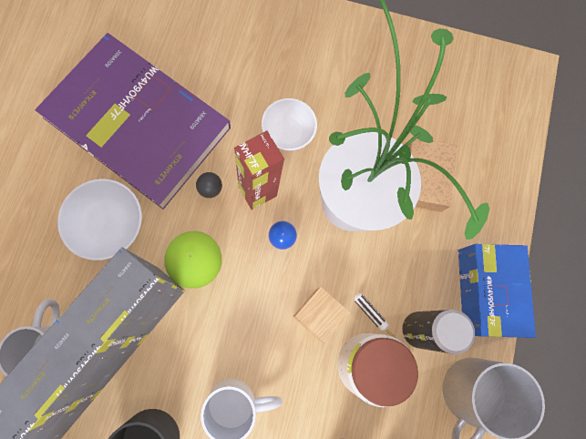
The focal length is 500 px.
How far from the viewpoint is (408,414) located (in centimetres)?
72.9

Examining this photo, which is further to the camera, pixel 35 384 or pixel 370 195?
pixel 370 195

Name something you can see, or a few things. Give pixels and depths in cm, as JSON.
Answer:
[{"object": "book", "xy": [134, 119], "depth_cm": 75.1}, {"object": "box", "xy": [259, 169], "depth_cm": 59.0}, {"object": "mug", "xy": [233, 411], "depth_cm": 70.7}, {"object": "bowl", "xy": [290, 124], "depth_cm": 79.9}]

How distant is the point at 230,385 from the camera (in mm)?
642

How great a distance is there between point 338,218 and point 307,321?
6.00 inches

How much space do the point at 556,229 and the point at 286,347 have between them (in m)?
1.208

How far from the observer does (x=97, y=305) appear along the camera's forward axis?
51.9 cm

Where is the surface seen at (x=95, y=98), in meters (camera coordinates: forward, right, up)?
(0.752, -0.305, 0.186)

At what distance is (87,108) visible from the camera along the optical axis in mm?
748

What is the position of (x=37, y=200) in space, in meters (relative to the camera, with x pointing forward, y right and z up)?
(0.746, -0.390, 0.029)

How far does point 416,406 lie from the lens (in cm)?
73.2

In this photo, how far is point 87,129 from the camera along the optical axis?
74.2 centimetres

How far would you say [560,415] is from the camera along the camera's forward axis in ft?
4.879

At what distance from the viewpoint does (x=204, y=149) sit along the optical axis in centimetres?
75.0

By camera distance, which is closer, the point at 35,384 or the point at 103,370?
the point at 35,384

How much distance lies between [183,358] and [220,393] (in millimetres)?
71

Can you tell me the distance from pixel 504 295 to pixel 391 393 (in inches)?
8.62
